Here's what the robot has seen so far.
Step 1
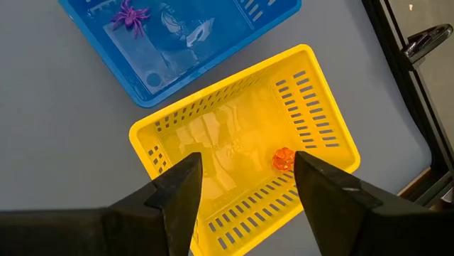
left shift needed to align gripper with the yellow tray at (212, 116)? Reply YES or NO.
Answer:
YES
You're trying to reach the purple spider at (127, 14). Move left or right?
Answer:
left
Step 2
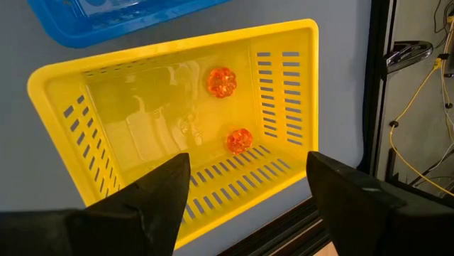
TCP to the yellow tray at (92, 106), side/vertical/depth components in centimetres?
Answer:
9.3 centimetres to the left / 1.8 centimetres up / 4.1 centimetres forward
